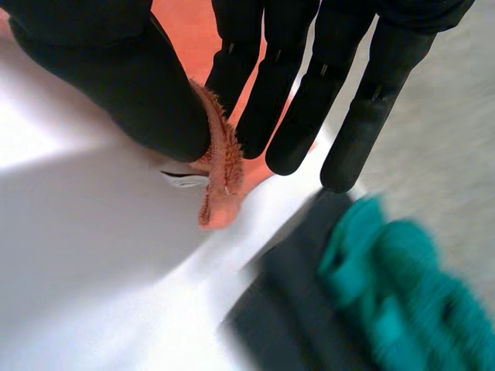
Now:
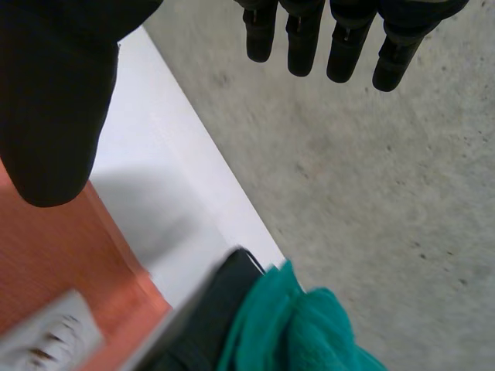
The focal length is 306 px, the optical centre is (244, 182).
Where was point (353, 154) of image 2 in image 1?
[449, 102]
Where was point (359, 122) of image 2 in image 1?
[459, 67]
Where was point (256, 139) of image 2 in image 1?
[345, 89]
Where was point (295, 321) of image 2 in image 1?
[385, 237]
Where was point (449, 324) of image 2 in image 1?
out of view
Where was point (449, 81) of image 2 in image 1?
out of view
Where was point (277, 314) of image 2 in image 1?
[368, 232]
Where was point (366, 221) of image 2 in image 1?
[457, 171]
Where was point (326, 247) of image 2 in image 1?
[411, 196]
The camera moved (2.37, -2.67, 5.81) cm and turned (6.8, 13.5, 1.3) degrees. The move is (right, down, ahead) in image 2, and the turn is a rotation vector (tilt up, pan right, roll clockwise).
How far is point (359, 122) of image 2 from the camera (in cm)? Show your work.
In image 1: (459, 67)
Lens distortion: small
Without the rotation = (459, 67) rotated by (-6.8, -13.5, -1.3) degrees = (358, 114)
Shift in y = 114 − 122 = -8 px, too small to triangulate
Depth ≈ 48.9 cm
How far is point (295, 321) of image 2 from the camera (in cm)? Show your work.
In image 1: (385, 237)
Lens distortion: small
Without the rotation = (385, 237) rotated by (-6.8, -13.5, -1.3) degrees = (309, 268)
Shift in y = 268 − 321 = -53 px
Pixels from centre = 268 − 182 = 86 px
Depth = (focal length × move down − pixels from centre × move ahead) / shift = (306 × (-2.67) − 86 × 5.81) / (-53) = (-817.02 − 499.66) / (-53) = -1316.68 / (-53) = 24.8 cm
